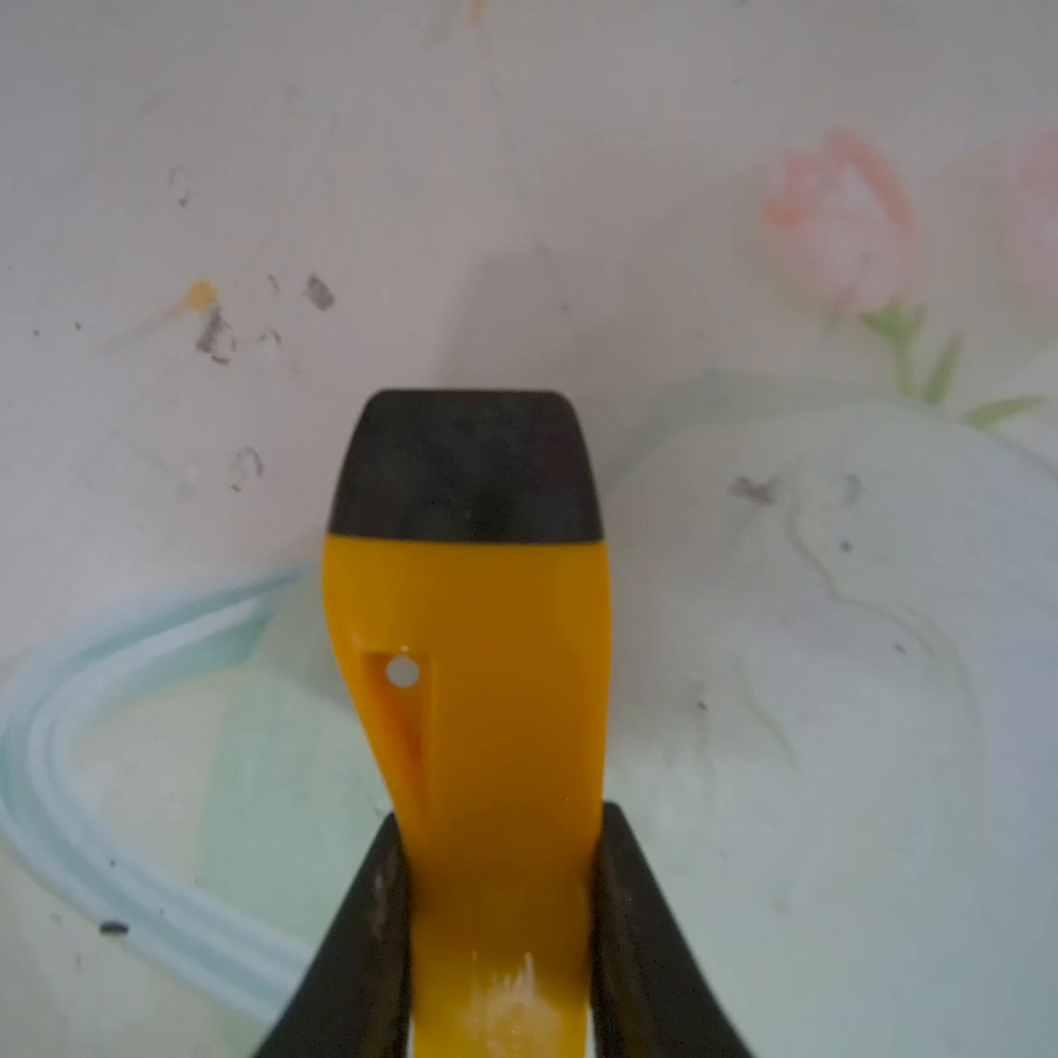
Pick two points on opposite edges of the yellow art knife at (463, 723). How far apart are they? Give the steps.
True span: about 3.0 cm
Opposite edges: (362, 723), (607, 723)
Span in pixels = 607 - 362 = 245 px
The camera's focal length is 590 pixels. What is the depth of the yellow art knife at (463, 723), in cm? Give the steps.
Depth = focal length * true span / span in pixels = 590 * 3.0 / 245 = 7.2 cm
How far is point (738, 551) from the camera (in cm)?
10.4
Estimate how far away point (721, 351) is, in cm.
10.0
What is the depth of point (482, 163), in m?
0.099
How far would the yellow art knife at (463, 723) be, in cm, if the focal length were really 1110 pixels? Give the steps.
Depth = focal length * true span / span in pixels = 1110 * 3.0 / 245 = 13.6 cm
